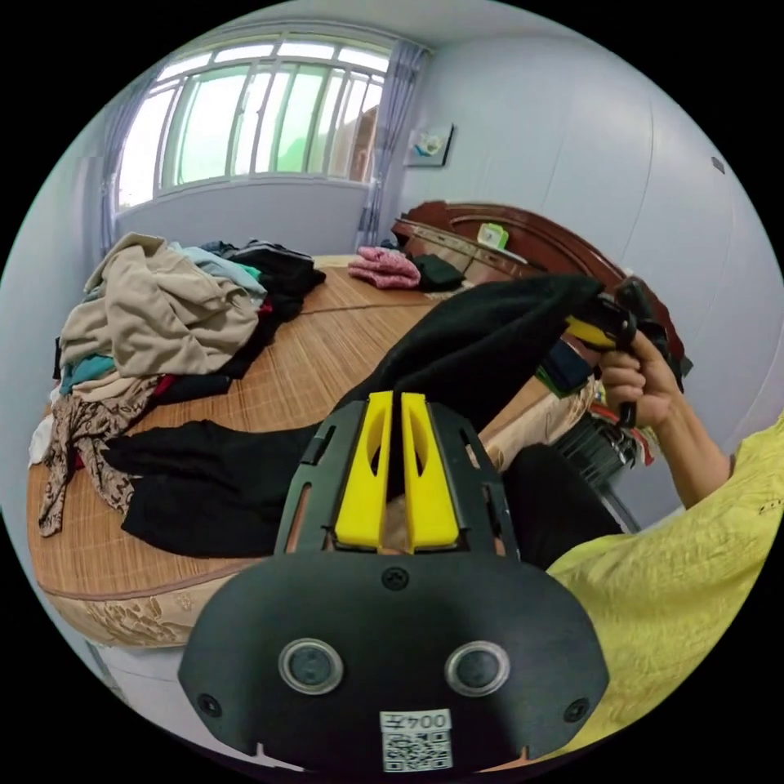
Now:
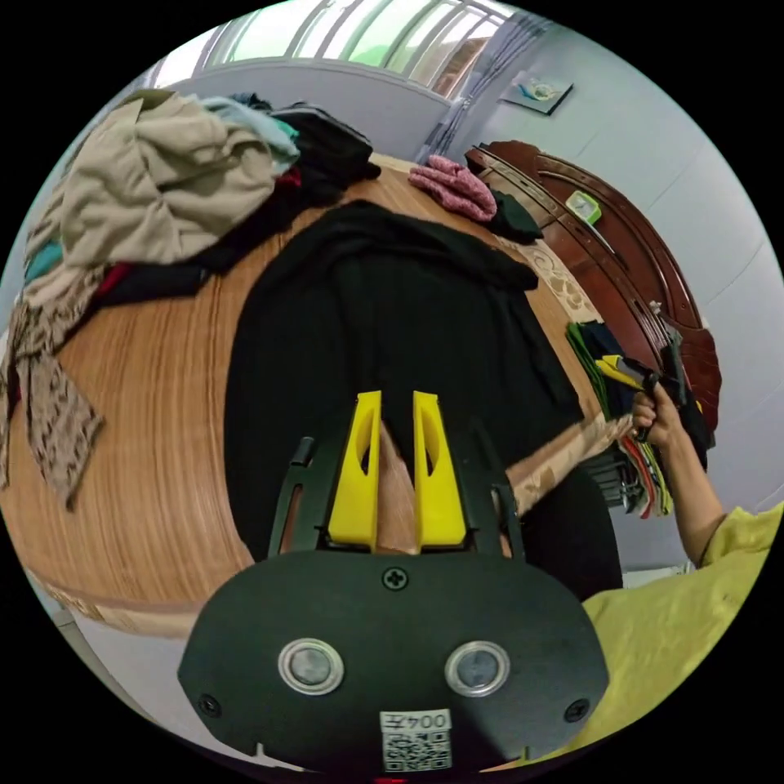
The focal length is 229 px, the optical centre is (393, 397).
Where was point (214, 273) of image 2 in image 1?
[234, 378]
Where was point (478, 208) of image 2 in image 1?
[405, 278]
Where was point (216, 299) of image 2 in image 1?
[240, 392]
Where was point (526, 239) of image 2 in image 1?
[453, 286]
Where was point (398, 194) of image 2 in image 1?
[342, 291]
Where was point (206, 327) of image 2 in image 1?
[239, 409]
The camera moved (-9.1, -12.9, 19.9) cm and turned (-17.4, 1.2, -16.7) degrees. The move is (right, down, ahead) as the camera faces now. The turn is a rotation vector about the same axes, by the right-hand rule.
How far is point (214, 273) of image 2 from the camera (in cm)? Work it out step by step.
Same point in image 1: (234, 378)
Lens distortion: too large to triangulate
Depth ≈ 29.1 cm
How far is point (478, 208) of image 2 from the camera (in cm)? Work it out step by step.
Same point in image 1: (405, 278)
Lens distortion: too large to triangulate
Depth ≈ 80.1 cm
